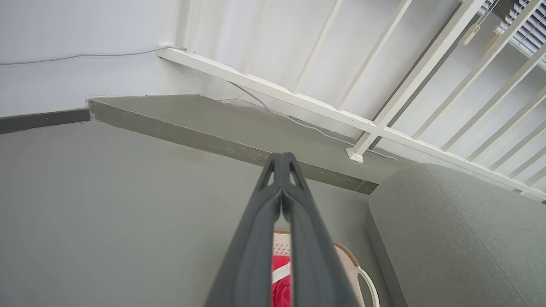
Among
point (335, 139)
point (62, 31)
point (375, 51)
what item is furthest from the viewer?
point (335, 139)

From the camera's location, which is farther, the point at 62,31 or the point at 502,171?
the point at 502,171

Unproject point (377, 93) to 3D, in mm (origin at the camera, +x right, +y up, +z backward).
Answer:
(497, 290, -1000)

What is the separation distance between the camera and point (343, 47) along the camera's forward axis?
869 mm

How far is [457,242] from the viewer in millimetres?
418

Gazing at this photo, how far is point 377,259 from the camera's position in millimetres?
653

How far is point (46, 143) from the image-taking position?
51.8 centimetres

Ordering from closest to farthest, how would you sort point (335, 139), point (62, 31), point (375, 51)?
point (62, 31) < point (375, 51) < point (335, 139)

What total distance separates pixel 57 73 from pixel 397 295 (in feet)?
3.265

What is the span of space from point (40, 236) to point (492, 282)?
0.834 m

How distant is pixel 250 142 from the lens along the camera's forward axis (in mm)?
733

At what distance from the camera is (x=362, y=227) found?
2.417 ft

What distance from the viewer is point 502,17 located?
64.1 centimetres

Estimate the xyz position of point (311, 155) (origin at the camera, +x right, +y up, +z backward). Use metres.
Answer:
(0.147, -0.007, -0.822)

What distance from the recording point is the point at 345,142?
1009 mm

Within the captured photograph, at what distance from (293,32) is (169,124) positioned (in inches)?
23.29

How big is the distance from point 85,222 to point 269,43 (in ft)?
2.697

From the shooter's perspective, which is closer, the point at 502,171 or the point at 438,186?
the point at 438,186

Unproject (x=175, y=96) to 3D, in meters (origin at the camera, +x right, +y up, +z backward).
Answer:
(-0.357, 0.209, -0.770)

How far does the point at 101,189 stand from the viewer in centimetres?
49.8

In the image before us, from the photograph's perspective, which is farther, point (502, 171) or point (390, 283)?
point (502, 171)

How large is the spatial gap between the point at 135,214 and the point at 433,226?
67.9 centimetres

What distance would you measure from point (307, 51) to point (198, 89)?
47.5 centimetres
